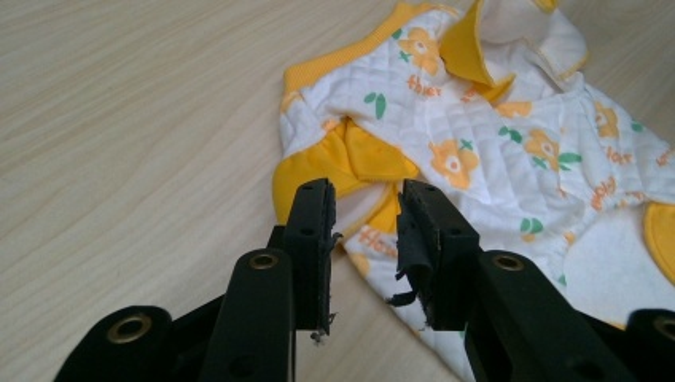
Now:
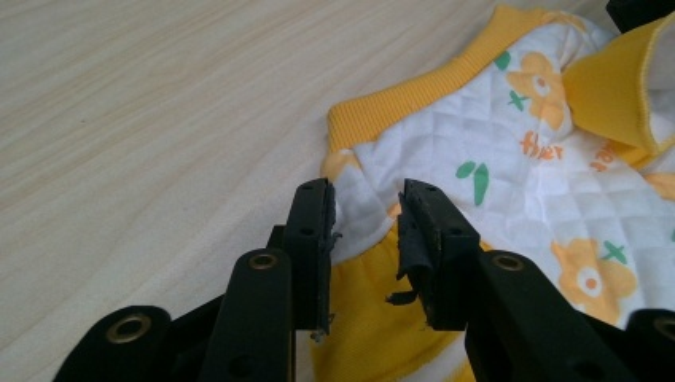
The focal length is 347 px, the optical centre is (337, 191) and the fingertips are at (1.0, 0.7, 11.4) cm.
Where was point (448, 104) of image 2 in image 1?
[361, 61]
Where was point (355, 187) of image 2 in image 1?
[300, 112]
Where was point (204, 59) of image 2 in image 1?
[195, 45]
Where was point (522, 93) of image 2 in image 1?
[408, 51]
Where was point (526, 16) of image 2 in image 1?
[415, 8]
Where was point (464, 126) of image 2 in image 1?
[370, 73]
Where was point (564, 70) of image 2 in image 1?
[438, 38]
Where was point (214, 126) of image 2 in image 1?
[204, 88]
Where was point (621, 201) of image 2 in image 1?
[474, 116]
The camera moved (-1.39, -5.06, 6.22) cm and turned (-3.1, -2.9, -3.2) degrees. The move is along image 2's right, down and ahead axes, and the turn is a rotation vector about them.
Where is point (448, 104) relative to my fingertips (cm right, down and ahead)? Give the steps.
Match in image 1: (361, 61)
Lens distortion: small
Corrected for the turn = (361, 61) rotated by (3.1, 2.9, 3.2) degrees = (387, 40)
Disparity in y = 40 − 104 = -64 px
Pixels from centre = 40 − 191 = -151 px
Depth = (focal length × move down − pixels from centre × move ahead) ÷ disparity = (347 × (-5.06) − (-151) × 6.22) ÷ (-64) = (-1755.82 − (-939.22)) ÷ (-64) = -816.6 ÷ (-64) = 12.8 cm
Right of the camera = (x − centre x) × depth ÷ focal length = (448 − 337) × 12.8 ÷ 347 = 4.1 cm
Down from the camera = (y − centre y) × depth ÷ focal length = (104 − 191) × 12.8 ÷ 347 = -3.2 cm
Offset = (right, down, depth) − fingertips = (4.1, -3.2, 12.8) − (1.0, 0.7, 11.4) = (3.1, -3.9, 1.4) cm
Between the fingers? no
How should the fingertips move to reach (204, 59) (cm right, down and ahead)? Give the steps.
Match in image 1: (195, 45)
Lens distortion: small
Corrected for the turn = (195, 45) rotated by (3.1, 2.9, 3.2) degrees = (221, 18)
Disparity in y = 18 − 59 = -41 px
Pixels from centre = 18 − 191 = -173 px
Depth = (focal length × move down − pixels from centre × move ahead) ÷ disparity = (347 × (-5.06) − (-173) × 6.22) ÷ (-41) = (-1755.82 − (-1076.06)) ÷ (-41) = -679.76 ÷ (-41) = 16.6 cm
Right of the camera = (x − centre x) × depth ÷ focal length = (204 − 337) × 16.6 ÷ 347 = -6.4 cm
Down from the camera = (y − centre y) × depth ÷ focal length = (59 − 191) × 16.6 ÷ 347 = -6.3 cm
Offset = (right, down, depth) − fingertips = (-6.4, -6.3, 16.6) − (1.0, 0.7, 11.4) = (-7.4, -7.0, 5.2) cm
Between the fingers? no
